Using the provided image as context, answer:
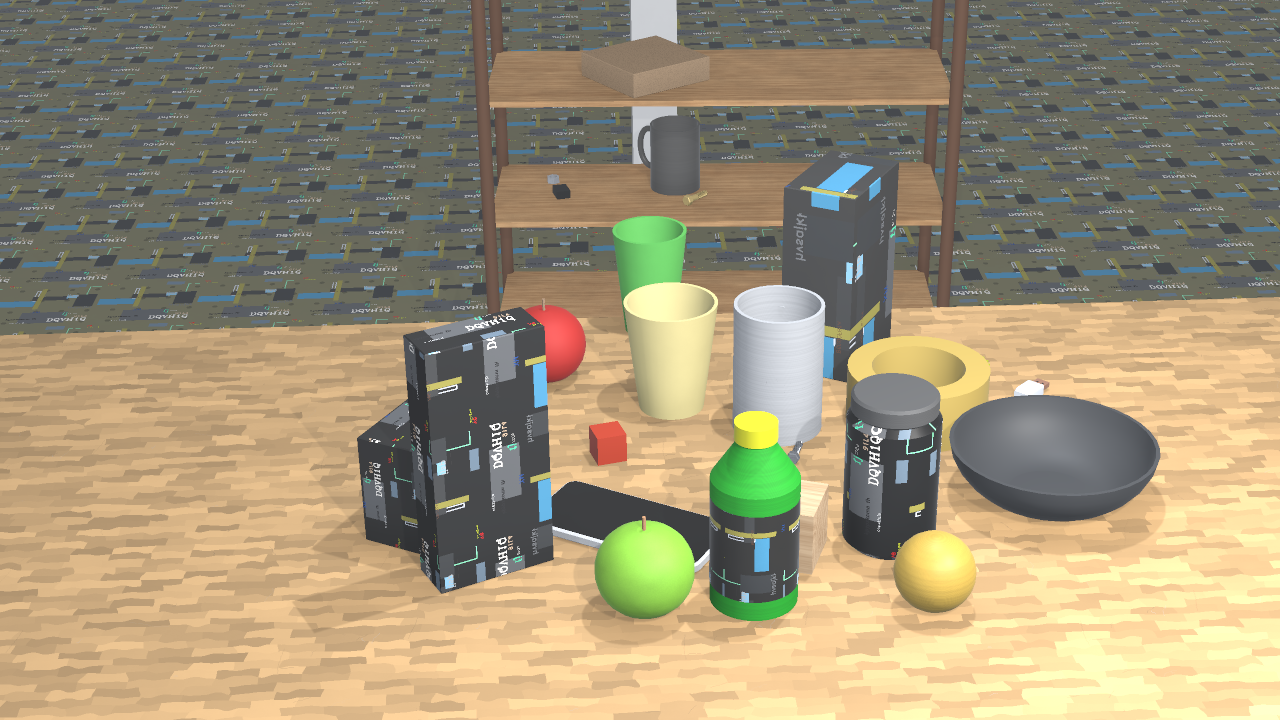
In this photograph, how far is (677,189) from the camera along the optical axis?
3.200m

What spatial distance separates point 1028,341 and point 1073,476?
0.247 meters

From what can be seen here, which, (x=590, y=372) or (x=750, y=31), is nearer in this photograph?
(x=590, y=372)

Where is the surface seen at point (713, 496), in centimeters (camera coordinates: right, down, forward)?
(5.0, 9.3, 129.8)

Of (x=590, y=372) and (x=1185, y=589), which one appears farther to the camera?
(x=590, y=372)

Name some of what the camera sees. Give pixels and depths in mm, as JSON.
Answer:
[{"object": "cup", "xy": [671, 346], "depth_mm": 1542}, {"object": "bottle", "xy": [754, 523], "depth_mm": 1284}]

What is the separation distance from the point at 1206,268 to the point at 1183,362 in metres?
2.383

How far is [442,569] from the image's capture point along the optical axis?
4.414 ft

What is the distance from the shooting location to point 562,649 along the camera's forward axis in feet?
4.240

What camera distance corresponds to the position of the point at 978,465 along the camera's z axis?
4.854 ft

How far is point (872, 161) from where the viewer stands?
1.638 meters

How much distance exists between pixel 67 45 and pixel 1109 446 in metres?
4.512

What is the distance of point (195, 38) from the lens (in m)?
5.467

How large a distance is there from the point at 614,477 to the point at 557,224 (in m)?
1.647

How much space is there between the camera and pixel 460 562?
1.351m

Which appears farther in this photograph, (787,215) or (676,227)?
(676,227)

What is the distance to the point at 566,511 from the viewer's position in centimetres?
143.7

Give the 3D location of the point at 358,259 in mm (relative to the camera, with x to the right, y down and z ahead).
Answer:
(-594, -212, 4035)
